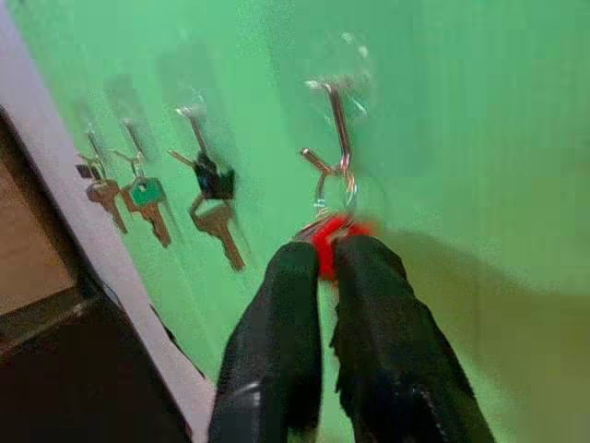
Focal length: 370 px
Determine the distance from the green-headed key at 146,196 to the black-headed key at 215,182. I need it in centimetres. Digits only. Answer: 9.3
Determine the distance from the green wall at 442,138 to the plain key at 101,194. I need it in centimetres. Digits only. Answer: 29.3
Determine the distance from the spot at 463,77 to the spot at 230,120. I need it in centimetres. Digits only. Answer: 9.3
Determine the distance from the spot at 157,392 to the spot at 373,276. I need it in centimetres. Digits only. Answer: 87.2
